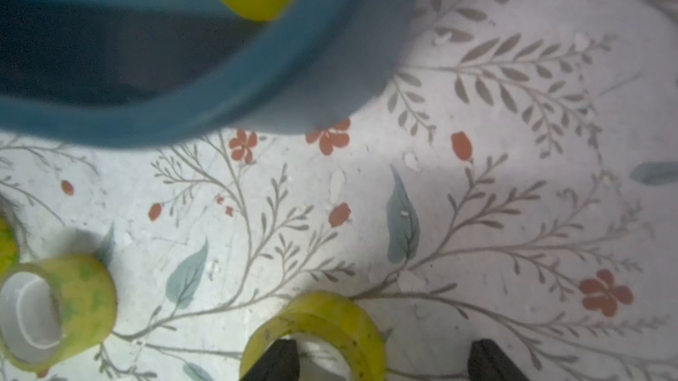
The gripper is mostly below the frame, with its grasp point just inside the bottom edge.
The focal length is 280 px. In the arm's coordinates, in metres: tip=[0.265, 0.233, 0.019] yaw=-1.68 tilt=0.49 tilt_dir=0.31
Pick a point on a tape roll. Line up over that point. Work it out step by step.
Tape roll: pixel (331, 312)
Going straight down, the gripper lands at: (384, 356)
Error right in the picture ≈ -0.018 m
Error up in the picture ≈ 0.013 m
Picture right, in the arm's axes = (cos(yaw), sin(yaw)) = (cos(-1.68), sin(-1.68)) = (-0.109, -0.994)
Picture up, in the arm's axes = (-sin(yaw), cos(yaw)) = (0.994, -0.109)
Move = error right × picture right + error up × picture up = -0.018 × (-0.109, -0.994) + 0.013 × (0.994, -0.109) = (0.015, 0.016) m
Goal = tip + move = (0.265, 0.233) + (0.015, 0.016) = (0.280, 0.249) m
Length of the move = √(0.015² + 0.016²) = 0.022 m
Lined up to begin with (within 0.02 m)? 0.022 ≥ 0.02, so no
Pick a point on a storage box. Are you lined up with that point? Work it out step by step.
Storage box: pixel (243, 91)
Going straight down, the gripper lands at: (384, 356)
Error right in the picture ≈ -0.007 m
Error up in the picture ≈ 0.064 m
Picture right, in the arm's axes = (cos(yaw), sin(yaw)) = (cos(-1.68), sin(-1.68)) = (-0.109, -0.994)
Picture up, in the arm's axes = (-sin(yaw), cos(yaw)) = (0.994, -0.109)
Move = error right × picture right + error up × picture up = -0.007 × (-0.109, -0.994) + 0.064 × (0.994, -0.109) = (0.064, 0.000) m
Goal = tip + move = (0.265, 0.233) + (0.064, 0.000) = (0.329, 0.233) m
Length of the move = √(0.064² + 0.000²) = 0.064 m
Lined up (within 0.02 m)? 0.064 ≥ 0.02, so no
